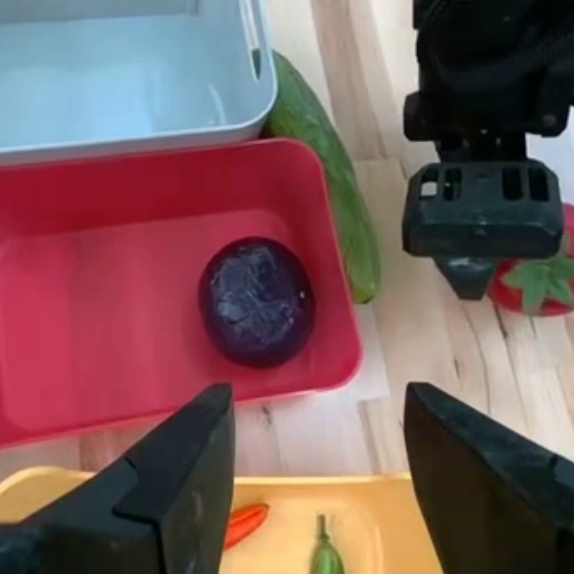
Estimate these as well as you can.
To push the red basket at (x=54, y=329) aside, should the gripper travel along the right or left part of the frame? Left
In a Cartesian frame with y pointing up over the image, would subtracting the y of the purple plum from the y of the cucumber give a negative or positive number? Positive
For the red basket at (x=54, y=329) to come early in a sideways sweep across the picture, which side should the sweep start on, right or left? Left
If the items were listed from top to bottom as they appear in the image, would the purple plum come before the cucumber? No
